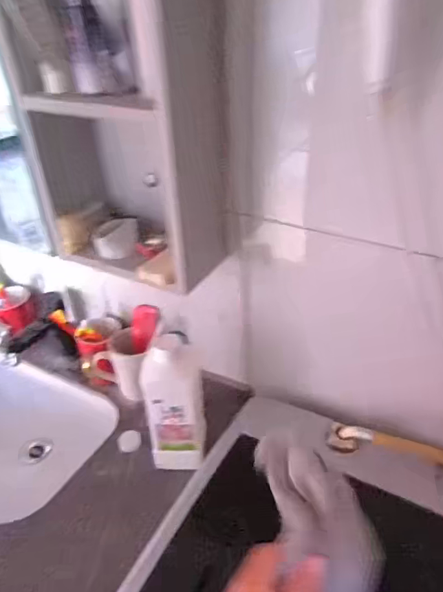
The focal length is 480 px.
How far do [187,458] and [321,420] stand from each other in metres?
0.22

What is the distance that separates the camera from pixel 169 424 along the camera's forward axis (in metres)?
0.72

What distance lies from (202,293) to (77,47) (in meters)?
0.42

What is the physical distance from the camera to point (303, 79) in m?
0.58

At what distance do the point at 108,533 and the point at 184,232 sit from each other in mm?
445

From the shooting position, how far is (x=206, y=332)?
86.4cm

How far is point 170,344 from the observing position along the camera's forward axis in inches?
26.77

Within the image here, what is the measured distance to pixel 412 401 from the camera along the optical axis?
0.63 metres

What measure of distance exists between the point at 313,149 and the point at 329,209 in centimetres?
7.7

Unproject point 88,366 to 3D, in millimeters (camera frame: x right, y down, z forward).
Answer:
(-238, 128, 865)

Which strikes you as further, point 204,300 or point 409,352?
point 204,300

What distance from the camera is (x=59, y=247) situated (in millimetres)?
724

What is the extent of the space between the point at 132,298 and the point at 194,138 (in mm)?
414

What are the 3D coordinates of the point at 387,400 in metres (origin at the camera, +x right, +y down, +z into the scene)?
(0.229, 0.144, 0.644)

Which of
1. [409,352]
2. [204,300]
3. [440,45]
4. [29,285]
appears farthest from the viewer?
[29,285]

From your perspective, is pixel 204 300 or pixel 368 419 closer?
pixel 368 419

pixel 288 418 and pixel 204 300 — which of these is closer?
pixel 288 418

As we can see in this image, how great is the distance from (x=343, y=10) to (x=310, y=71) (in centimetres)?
7.0

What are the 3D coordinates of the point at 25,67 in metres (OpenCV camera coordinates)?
(-0.233, -0.272, 0.601)

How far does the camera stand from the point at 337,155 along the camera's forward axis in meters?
0.60

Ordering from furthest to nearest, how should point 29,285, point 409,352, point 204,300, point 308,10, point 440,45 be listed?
point 29,285
point 204,300
point 409,352
point 308,10
point 440,45

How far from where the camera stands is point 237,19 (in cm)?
56.3

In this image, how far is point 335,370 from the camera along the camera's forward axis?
2.231 ft
